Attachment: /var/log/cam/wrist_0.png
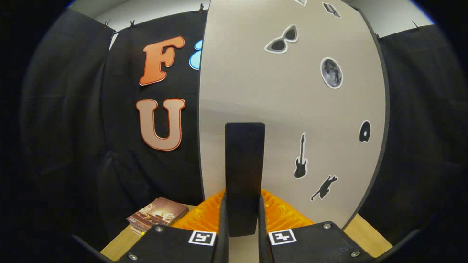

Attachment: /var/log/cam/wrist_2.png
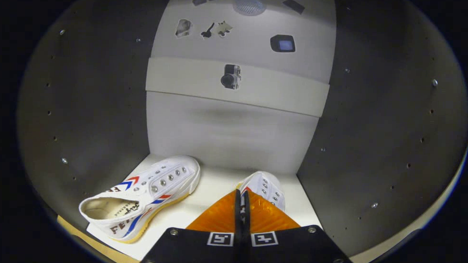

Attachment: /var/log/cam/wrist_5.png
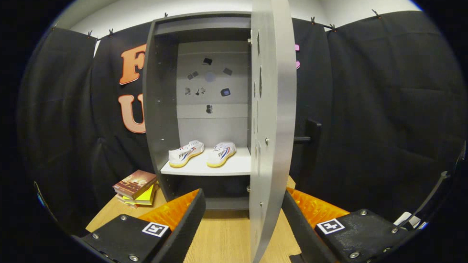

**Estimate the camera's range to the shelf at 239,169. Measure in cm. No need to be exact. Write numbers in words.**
fifty-three centimetres

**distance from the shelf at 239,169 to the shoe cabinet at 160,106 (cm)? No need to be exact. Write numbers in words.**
thirty-nine centimetres

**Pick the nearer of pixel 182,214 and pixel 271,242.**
pixel 182,214

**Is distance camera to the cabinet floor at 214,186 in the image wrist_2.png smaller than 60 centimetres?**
yes

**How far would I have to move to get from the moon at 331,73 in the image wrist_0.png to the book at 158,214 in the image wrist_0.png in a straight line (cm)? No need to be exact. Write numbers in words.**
seventy-three centimetres

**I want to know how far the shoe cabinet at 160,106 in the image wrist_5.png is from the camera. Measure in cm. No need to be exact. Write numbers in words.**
fifty-four centimetres

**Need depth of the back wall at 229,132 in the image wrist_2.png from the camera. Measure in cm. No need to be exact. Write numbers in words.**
twenty-nine centimetres

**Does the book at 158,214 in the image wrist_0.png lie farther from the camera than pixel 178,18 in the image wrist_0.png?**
no

